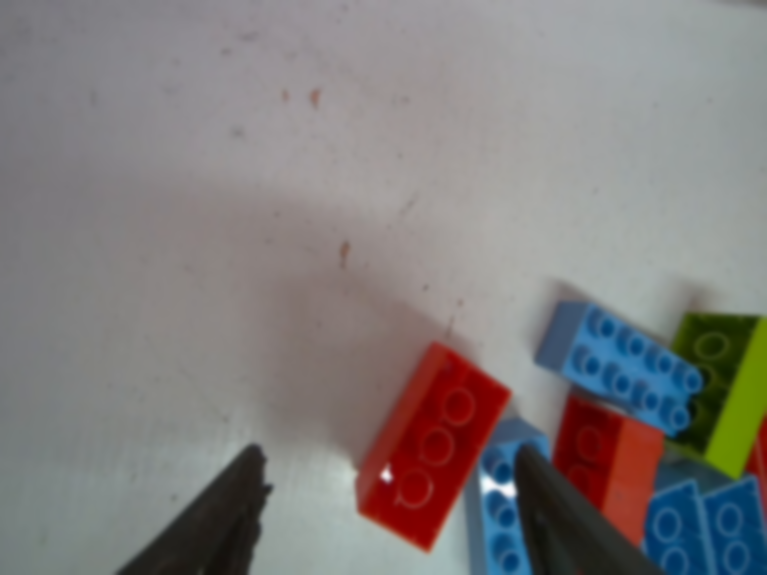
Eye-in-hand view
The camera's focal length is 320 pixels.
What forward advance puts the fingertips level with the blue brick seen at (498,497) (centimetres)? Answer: 1.9 cm
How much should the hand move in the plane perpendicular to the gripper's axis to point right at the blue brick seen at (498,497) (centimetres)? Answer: 4.6 cm to the right, 4.6 cm down
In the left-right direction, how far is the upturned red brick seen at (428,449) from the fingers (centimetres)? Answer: 1.7 cm to the right
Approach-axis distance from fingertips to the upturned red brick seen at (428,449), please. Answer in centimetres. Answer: 2.5 cm
